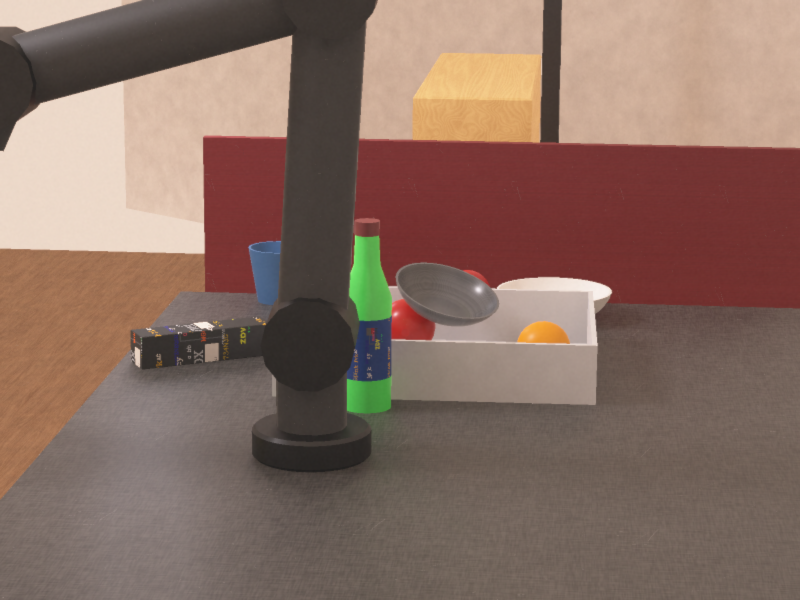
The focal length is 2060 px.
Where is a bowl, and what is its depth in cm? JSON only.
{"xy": [446, 294], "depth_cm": 275.4}
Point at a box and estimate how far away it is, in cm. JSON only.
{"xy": [197, 342], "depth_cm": 269.5}
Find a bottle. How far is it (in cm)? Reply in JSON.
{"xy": [373, 327], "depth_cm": 245.8}
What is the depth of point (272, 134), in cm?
771.0
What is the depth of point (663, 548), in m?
2.028
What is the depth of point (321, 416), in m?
2.269
